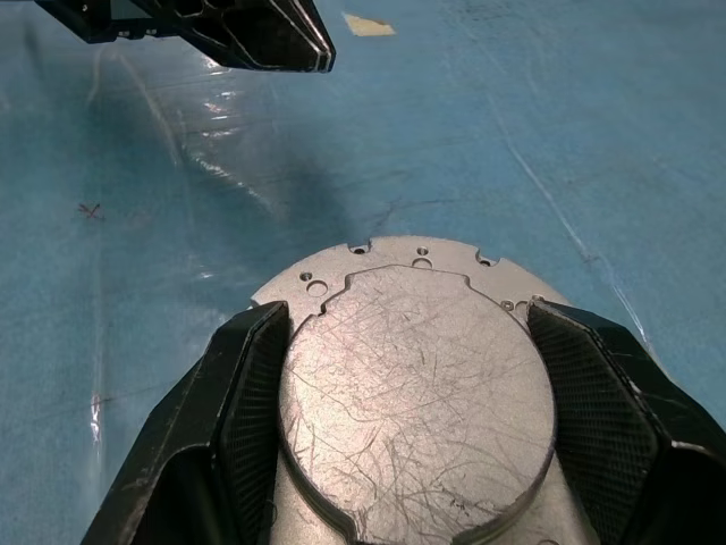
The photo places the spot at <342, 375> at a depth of 84 millimetres.
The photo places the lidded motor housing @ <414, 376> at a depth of 84 millimetres.
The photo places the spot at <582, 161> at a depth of 211 millimetres.
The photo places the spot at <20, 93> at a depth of 211 millimetres.
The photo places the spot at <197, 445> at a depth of 59 millimetres.
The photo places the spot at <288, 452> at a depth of 75 millimetres.
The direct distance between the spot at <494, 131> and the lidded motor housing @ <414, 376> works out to 173 millimetres.
